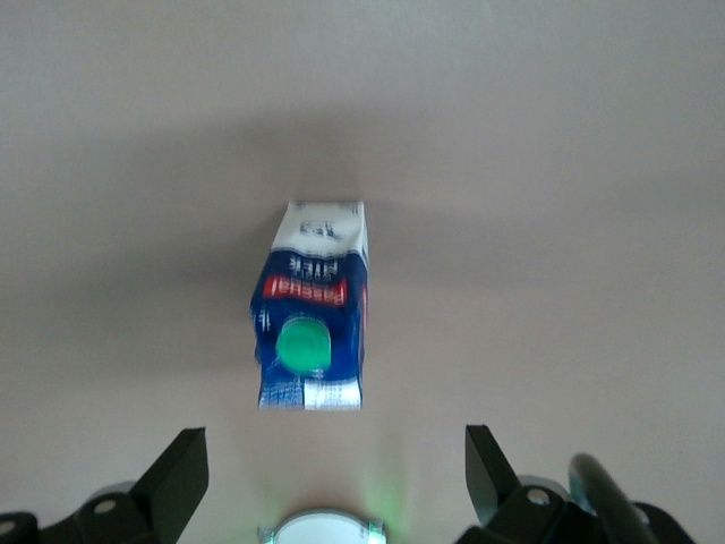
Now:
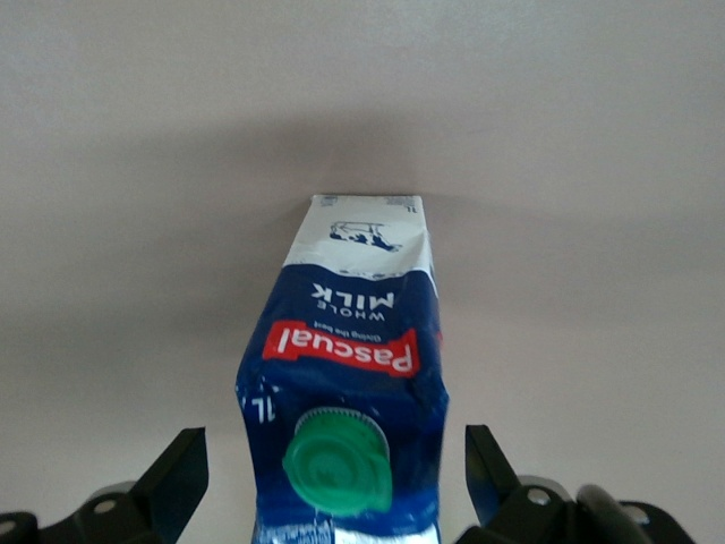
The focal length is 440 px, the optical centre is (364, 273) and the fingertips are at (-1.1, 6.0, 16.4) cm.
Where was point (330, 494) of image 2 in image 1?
[300, 360]
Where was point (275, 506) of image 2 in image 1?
[271, 374]
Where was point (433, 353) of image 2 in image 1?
[355, 291]
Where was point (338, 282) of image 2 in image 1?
[305, 257]
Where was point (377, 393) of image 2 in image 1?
[325, 311]
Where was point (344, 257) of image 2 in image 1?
[309, 243]
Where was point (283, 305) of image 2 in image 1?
[272, 270]
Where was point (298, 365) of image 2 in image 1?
[282, 301]
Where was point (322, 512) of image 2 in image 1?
[297, 374]
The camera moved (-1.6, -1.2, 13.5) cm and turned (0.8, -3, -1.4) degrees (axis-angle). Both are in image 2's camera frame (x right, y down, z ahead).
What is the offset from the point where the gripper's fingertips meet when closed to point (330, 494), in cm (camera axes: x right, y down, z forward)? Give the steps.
Match in image 1: (300, 360)
Lens distortion: small
Without the rotation = (300, 360) rotated by (-0.8, 3, 1.4) degrees = (321, 365)
Parallax in y = 365 − 494 = -129 px
Pixels from centre = 365 − 273 = 92 px
Depth = (focal length × move down − pixels from centre × move ahead) ÷ parallax = (440 × (-1.2) − 92 × 13.5) ÷ (-129) = (-528 − 1242) ÷ (-129) = -1770 ÷ (-129) = 13.7 cm
Right of the camera = (x − centre x) × depth ÷ focal length = (330 − 364) × 13.7 ÷ 440 = -1.1 cm
Down from the camera = (y − centre y) × depth ÷ focal length = (494 − 273) × 13.7 ÷ 440 = 6.9 cm
From the fingertips = (right, down, depth) − fingertips = (-1.1, 6.9, 13.7) − (-1.1, 6.0, 16.4) = (0.0, 0.9, -2.7) cm
Would the fingertips close on that exact spot? maybe
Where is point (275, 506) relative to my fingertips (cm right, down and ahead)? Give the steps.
Match in image 1: (271, 374)
Lens distortion: small
Without the rotation = (271, 374) rotated by (-0.8, 3, 1.4) degrees = (292, 377)
Parallax in y = 377 − 506 = -129 px
Pixels from centre = 377 − 273 = 104 px
Depth = (focal length × move down − pixels from centre × move ahead) ÷ parallax = (440 × (-1.2) − 104 × 13.5) ÷ (-129) = (-528 − 1404) ÷ (-129) = -1932 ÷ (-129) = 15.0 cm
Right of the camera = (x − centre x) × depth ÷ focal length = (275 − 364) × 15.0 ÷ 440 = -3.0 cm
Down from the camera = (y − centre y) × depth ÷ focal length = (506 − 273) × 15.0 ÷ 440 = 7.9 cm
From the fingertips = (right, down, depth) − fingertips = (-3.0, 7.9, 15.0) − (-1.1, 6.0, 16.4) = (-1.9, 1.9, -1.4) cm
Would the fingertips close on that exact spot? no
